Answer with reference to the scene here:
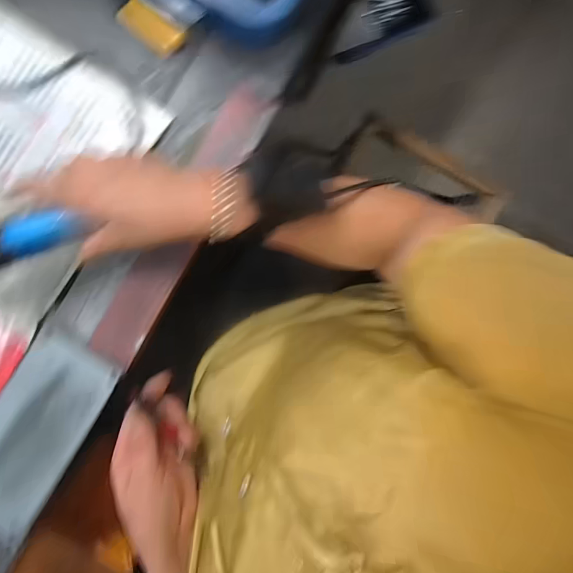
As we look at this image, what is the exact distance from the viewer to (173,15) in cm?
32.6

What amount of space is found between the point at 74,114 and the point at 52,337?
23.2 cm

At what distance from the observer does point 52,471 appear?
0.360m

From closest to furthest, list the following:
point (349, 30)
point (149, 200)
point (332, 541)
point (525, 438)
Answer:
point (525, 438) < point (332, 541) < point (149, 200) < point (349, 30)

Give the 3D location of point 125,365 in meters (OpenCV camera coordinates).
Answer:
(-0.168, 0.079, 0.359)

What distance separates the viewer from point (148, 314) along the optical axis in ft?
1.190

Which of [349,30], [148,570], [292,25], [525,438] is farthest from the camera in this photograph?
[349,30]

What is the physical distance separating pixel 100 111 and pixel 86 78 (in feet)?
0.117

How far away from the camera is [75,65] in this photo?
32.2 centimetres

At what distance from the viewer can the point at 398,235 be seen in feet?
0.960

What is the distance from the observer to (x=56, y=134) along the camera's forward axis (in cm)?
32.6

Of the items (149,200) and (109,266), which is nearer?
(149,200)

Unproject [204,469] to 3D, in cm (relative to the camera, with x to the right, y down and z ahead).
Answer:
(-8.4, 17.8, 36.6)

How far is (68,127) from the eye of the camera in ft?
1.079

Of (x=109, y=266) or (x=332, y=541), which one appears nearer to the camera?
(x=332, y=541)

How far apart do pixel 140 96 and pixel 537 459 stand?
0.400 metres

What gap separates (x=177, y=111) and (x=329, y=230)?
20.9 centimetres

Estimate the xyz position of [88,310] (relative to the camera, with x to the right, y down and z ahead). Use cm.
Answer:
(-20.7, 2.4, 35.1)

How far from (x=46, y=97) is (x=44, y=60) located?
39mm

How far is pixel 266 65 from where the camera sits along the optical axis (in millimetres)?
350

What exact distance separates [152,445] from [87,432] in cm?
10.1

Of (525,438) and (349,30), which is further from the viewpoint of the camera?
(349,30)

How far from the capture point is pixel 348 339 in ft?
0.994
